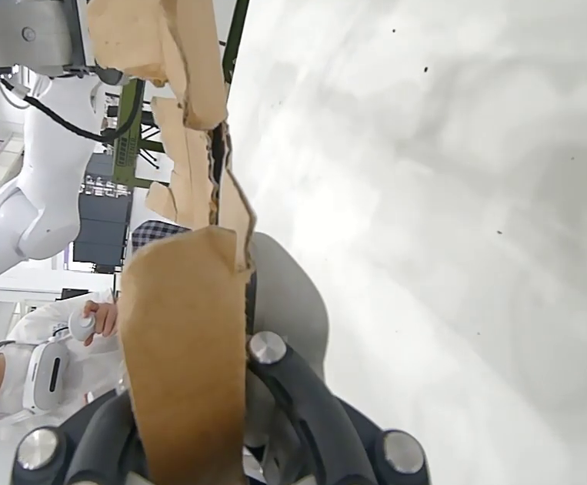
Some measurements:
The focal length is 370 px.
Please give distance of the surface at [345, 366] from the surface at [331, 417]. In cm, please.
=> 25.6 centimetres
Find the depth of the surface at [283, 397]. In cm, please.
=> 8.1 centimetres
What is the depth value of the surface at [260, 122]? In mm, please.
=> 506 millimetres
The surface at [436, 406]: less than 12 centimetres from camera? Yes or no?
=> no
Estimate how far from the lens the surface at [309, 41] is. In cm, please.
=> 40.0 centimetres
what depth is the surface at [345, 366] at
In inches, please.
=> 12.5 inches
